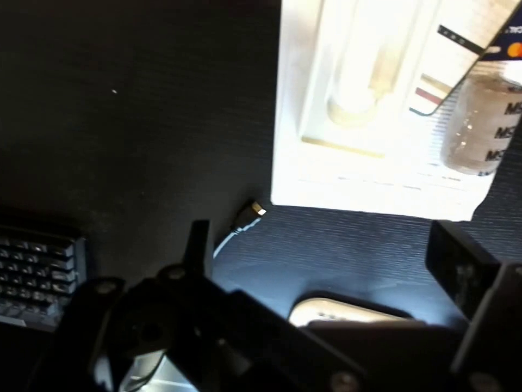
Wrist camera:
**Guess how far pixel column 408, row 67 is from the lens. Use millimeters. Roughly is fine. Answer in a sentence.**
From the viewpoint of this photo, pixel column 408, row 67 is 355 mm away.

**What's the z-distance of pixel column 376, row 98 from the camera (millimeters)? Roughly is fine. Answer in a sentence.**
Seen from the camera, pixel column 376, row 98 lies at a depth of 370 mm.

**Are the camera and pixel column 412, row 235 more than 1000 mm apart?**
No

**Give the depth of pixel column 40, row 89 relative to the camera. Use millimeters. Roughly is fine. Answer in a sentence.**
The distance between the camera and pixel column 40, row 89 comes out to 411 mm.

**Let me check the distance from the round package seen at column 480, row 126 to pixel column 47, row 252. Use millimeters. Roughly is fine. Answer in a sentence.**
distance from the round package seen at column 480, row 126 to pixel column 47, row 252 is roughly 489 mm

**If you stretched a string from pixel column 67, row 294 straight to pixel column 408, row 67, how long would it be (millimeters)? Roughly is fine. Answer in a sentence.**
The direct distance between pixel column 67, row 294 and pixel column 408, row 67 works out to 485 mm.

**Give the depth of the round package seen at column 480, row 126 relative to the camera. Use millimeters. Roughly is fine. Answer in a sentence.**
In this image, the depth of the round package seen at column 480, row 126 is roughly 336 mm.

